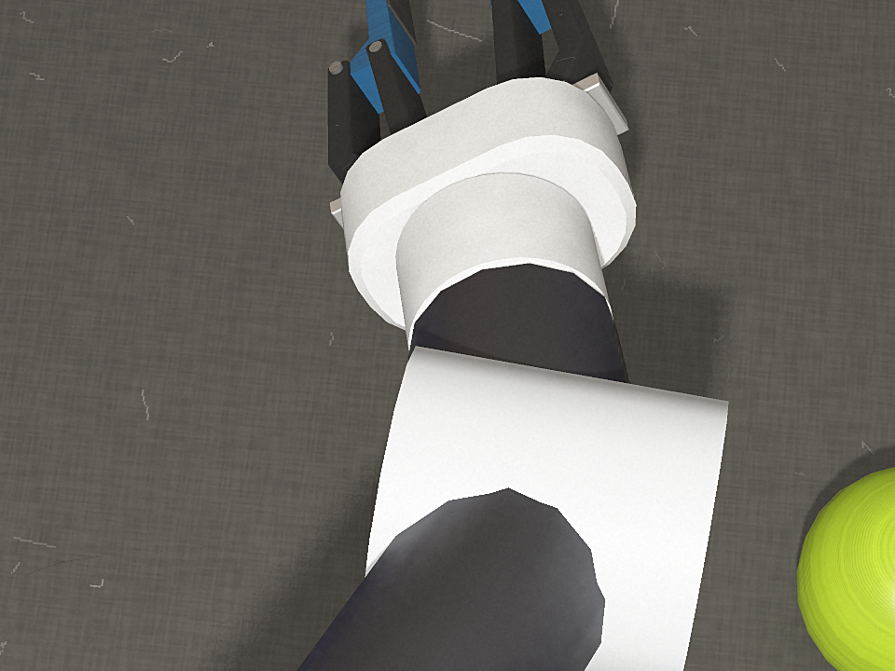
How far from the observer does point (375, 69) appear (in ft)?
2.951

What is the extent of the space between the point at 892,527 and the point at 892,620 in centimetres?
3.0

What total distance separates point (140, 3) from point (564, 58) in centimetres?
26.7

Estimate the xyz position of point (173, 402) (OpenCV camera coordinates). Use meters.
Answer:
(-0.098, 0.024, 1.009)

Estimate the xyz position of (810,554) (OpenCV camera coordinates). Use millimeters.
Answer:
(121, 73, 932)

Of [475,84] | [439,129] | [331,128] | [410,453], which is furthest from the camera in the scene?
[475,84]

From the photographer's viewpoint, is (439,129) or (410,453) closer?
(410,453)

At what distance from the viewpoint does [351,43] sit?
1.064 metres

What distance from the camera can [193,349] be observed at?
40.03 inches

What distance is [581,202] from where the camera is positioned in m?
0.826

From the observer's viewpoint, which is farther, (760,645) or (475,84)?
(475,84)

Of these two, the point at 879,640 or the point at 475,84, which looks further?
the point at 475,84

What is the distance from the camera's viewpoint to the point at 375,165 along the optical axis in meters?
0.837

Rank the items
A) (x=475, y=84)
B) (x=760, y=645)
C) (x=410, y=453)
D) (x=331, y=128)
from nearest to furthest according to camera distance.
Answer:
(x=410, y=453) → (x=331, y=128) → (x=760, y=645) → (x=475, y=84)

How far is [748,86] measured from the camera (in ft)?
3.467

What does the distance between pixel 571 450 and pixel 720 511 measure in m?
0.286

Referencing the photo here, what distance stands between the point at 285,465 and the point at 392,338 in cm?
6.2

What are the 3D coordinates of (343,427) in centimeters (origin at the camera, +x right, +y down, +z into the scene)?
(-3.7, 3.3, 100.5)

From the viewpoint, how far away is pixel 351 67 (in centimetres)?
91.2

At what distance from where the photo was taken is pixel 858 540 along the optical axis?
3.010ft

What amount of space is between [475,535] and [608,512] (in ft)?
0.119

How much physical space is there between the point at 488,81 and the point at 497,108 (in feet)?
0.768

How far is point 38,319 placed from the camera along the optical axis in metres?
1.021
